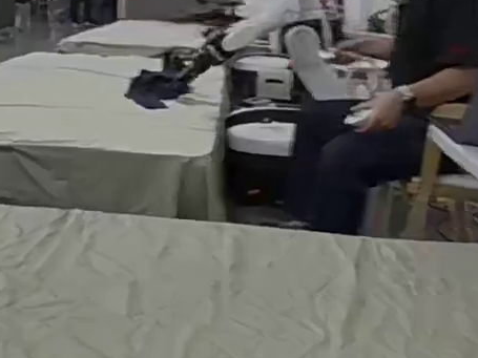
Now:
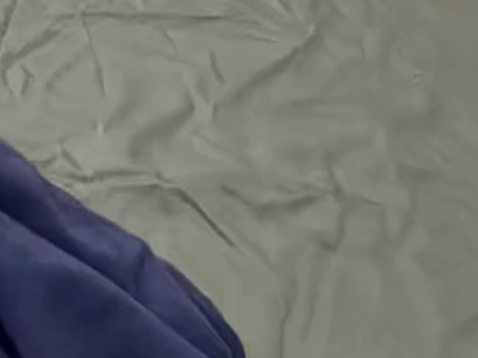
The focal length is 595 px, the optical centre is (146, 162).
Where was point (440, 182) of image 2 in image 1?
out of view
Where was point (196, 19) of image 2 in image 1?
out of view
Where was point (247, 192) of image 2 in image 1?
out of view
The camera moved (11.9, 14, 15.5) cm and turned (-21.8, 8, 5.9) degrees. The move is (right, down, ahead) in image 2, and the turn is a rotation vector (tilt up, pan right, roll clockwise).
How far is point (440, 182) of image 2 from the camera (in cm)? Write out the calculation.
In image 1: out of view, so can't triangulate
Depth by eye ≈ 37.2 cm
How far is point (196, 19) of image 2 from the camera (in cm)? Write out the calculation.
In image 1: out of view, so can't triangulate
Depth by eye ≈ 54.2 cm
